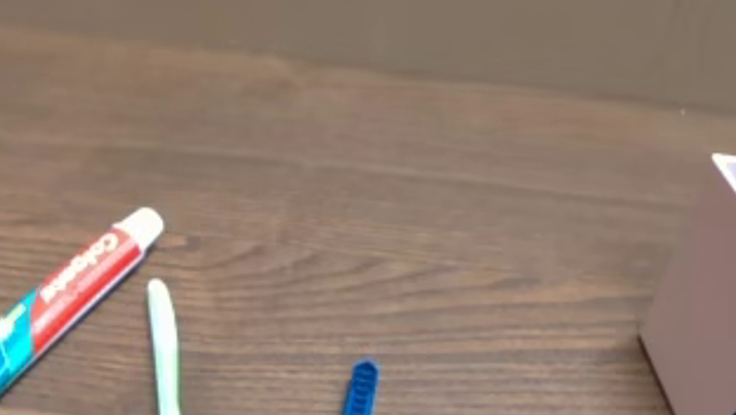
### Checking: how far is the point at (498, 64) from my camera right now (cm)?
approximately 61.2 centimeters

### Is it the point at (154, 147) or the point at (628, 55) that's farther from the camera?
the point at (628, 55)

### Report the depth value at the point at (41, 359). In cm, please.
approximately 32.1 centimeters

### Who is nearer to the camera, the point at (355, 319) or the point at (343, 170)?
the point at (355, 319)

